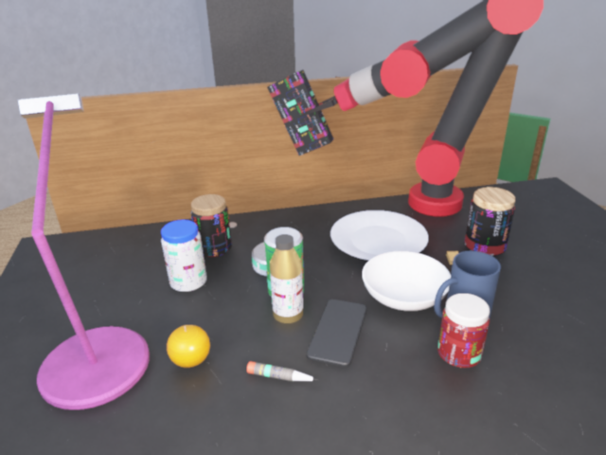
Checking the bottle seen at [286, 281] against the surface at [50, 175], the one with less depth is the bottle seen at [286, 281].
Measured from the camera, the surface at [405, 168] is 60.9 inches away.
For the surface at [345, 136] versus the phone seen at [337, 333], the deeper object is the surface at [345, 136].
